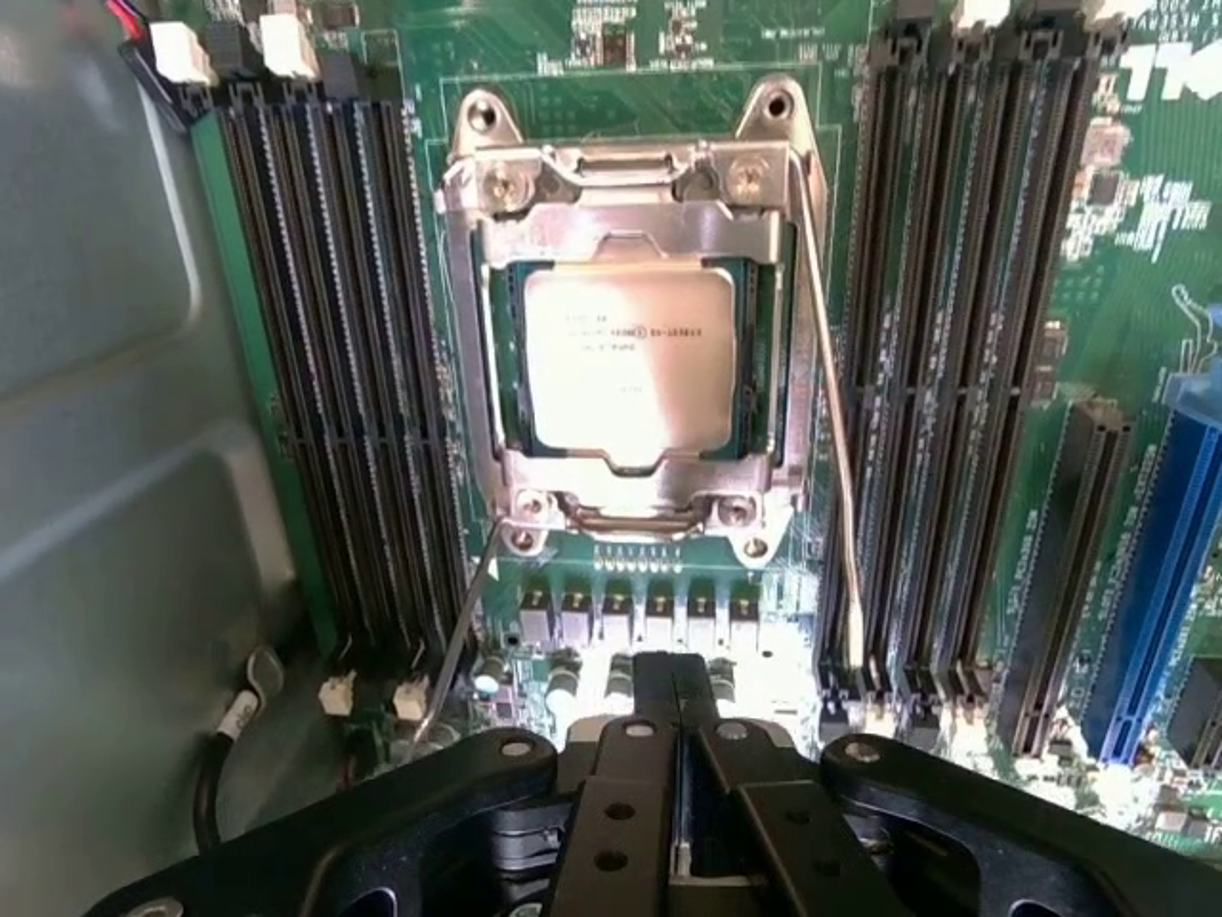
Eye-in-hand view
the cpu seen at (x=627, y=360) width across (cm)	4.5
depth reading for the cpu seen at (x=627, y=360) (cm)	15.6
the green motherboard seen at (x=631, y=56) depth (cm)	13.9
